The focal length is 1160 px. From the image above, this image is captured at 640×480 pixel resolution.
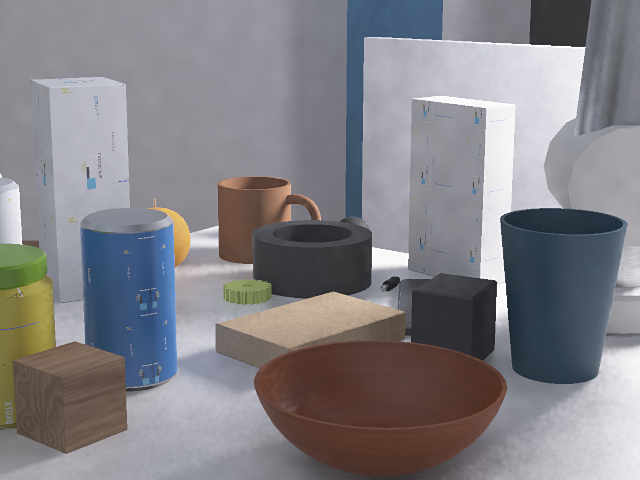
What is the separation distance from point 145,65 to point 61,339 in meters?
2.815

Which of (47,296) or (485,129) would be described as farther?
(485,129)

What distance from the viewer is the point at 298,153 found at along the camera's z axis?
146.06 inches

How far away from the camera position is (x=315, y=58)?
3.637 metres

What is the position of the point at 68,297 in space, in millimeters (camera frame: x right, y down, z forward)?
(-226, 52, 1047)

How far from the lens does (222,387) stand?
0.841 metres

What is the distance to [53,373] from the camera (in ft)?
2.373

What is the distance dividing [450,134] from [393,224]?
499mm

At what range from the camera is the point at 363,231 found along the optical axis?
111.4cm

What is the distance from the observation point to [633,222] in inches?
37.18

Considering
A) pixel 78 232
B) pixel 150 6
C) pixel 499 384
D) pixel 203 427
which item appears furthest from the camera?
pixel 150 6

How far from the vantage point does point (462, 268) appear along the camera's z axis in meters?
1.106

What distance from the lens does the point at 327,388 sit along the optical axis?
2.550 feet

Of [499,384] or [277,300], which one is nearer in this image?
[499,384]

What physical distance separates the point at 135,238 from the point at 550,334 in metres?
0.304

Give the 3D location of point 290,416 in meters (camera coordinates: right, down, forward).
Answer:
(-0.017, 0.101, 0.667)

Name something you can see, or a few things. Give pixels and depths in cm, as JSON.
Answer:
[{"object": "can", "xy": [131, 291], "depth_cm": 81.2}, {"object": "bowl", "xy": [380, 401], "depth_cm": 77.9}]

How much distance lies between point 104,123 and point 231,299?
193 millimetres
